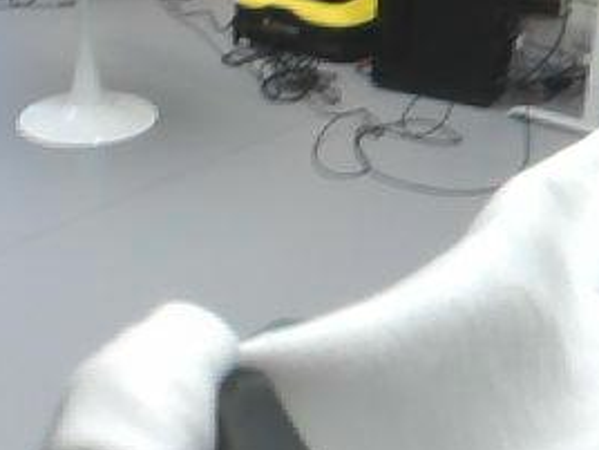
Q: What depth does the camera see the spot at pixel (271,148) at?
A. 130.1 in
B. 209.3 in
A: A
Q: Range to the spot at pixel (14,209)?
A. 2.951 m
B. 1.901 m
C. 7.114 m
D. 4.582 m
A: A
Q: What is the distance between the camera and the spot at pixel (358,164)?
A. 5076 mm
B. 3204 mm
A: B
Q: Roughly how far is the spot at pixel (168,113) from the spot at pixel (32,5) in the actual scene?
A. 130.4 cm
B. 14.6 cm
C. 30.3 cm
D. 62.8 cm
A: A
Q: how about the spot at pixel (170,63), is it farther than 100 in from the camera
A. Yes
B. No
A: A
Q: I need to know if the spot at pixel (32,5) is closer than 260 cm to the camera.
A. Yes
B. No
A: B
